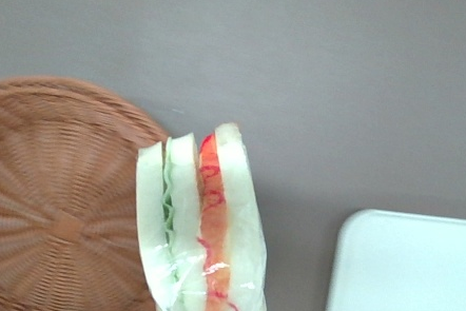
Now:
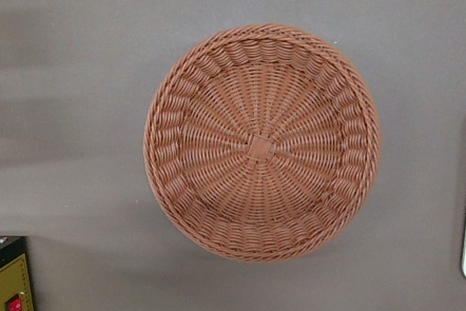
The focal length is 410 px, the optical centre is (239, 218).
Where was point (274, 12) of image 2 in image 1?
[105, 62]
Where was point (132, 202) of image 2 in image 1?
out of view
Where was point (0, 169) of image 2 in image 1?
out of view
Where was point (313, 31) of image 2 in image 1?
[152, 93]
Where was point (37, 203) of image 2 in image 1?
out of view
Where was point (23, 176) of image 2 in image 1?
out of view
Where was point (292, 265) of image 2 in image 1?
out of view
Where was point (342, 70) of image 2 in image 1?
hidden
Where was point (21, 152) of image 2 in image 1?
out of view
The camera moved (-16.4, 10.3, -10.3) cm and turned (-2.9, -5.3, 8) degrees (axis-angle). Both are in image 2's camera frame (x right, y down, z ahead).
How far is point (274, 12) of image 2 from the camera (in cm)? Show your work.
Match in image 1: (105, 62)
Lens distortion: small
With the camera's turn undone = (105, 62) rotated by (2.9, 5.3, -8) degrees = (122, 60)
Shift in x = 122 - 274 = -152 px
Pixels from centre = 122 - 239 = -117 px
Depth = (focal length × move right - pixels from centre × move ahead) / shift = (410 × (-16.4) - (-117) × (-10.3)) / (-152) = (-6724 - 1205.1) / (-152) = -7929.1 / (-152) = 52.2 cm
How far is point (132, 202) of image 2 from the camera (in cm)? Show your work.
Match in image 1: out of view, so can't triangulate
Estimated depth ≈ 58.8 cm
